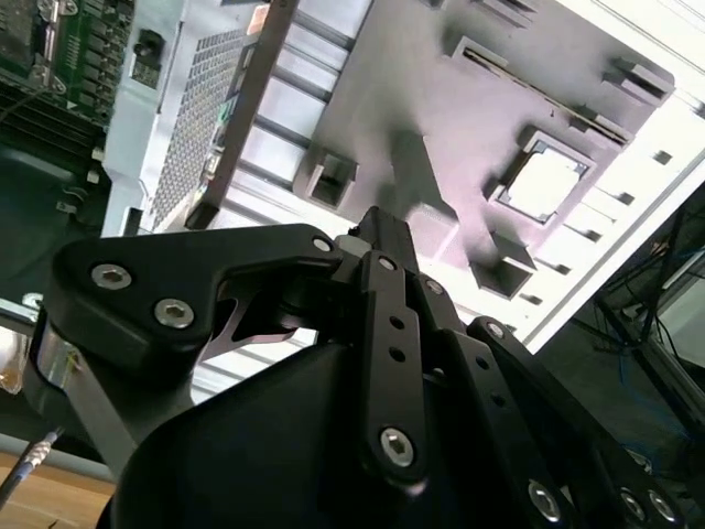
Estimate the camera's range to the cpu at (544, 179). Use cm. Format: JSON
=> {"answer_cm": 33.2}
Which one's further back, the point at (452, 386) or the point at (55, 249)? Format: JSON
=> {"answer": "point at (55, 249)"}
Give me the depth of the point at (152, 66). Use cm. Format: JSON
=> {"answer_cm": 16.2}
depth from camera for the point at (314, 363)
Use cm. Format: JSON
=> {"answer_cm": 8.5}
Estimate how far from the lens the point at (40, 358) is. Use cm. Format: JSON
=> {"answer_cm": 8.2}
Quick check: how far is the cpu at (544, 179) from the point at (452, 386) in cm? Format: JSON
=> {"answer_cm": 28.4}
Now find how far the point at (55, 249) is from the point at (525, 444). Use cm. Format: JSON
=> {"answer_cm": 29.6}
Camera distance of the point at (577, 256) in cm? Format: JSON
=> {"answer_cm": 39.3}
